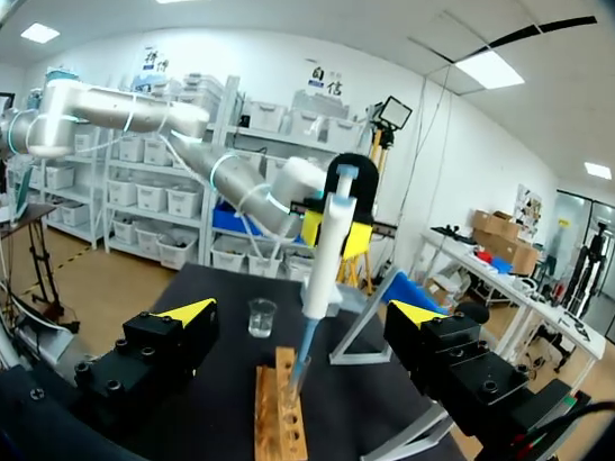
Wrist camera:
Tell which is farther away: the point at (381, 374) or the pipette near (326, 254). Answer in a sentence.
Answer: Of the point at (381, 374) and the pipette near (326, 254), the one farther from the camera is the point at (381, 374).
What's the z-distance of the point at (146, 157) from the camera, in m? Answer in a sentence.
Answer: The distance between the lens and the point at (146, 157) is 1.72 metres.
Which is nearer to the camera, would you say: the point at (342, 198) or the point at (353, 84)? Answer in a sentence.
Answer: Between the point at (353, 84) and the point at (342, 198), the nearer to the camera turns out to be the point at (342, 198).
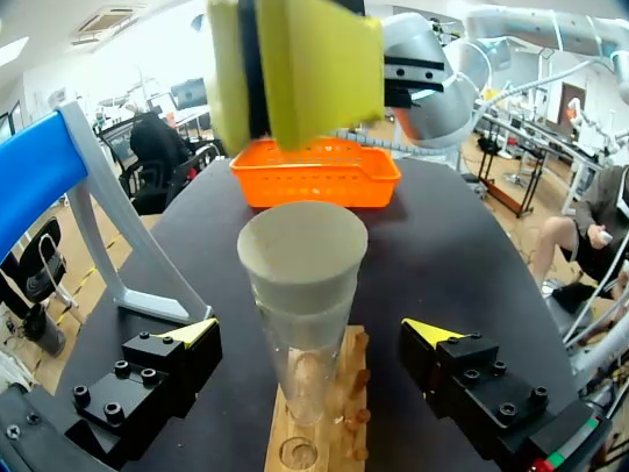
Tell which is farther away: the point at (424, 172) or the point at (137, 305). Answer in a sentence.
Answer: Of the point at (424, 172) and the point at (137, 305), the one farther from the camera is the point at (424, 172).
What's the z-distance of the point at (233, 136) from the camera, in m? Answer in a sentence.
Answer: The distance between the lens and the point at (233, 136) is 0.07 metres.
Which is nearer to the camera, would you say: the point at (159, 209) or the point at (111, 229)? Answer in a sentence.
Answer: Between the point at (111, 229) and the point at (159, 209), the nearer to the camera turns out to be the point at (159, 209).
